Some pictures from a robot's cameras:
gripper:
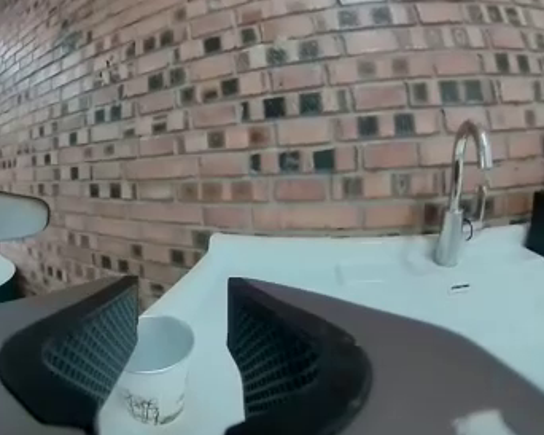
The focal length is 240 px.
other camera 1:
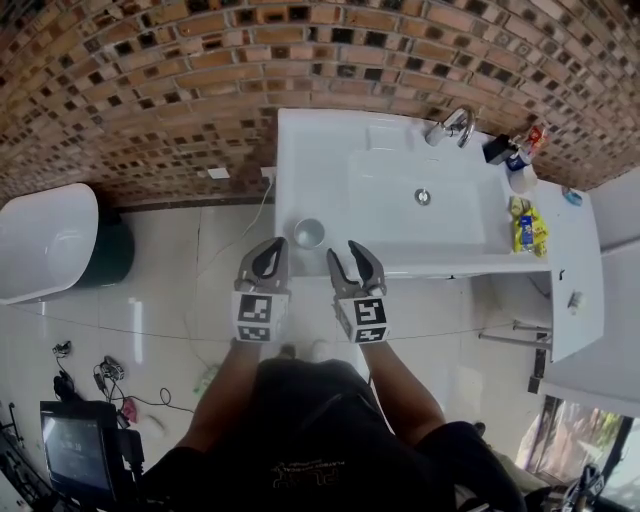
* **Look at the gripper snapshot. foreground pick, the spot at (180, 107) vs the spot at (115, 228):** the spot at (180, 107)
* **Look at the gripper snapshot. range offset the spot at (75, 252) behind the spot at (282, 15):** 22.9 centimeters
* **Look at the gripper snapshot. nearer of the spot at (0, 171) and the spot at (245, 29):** the spot at (245, 29)
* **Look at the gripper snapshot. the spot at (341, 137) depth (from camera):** 50.8 centimeters
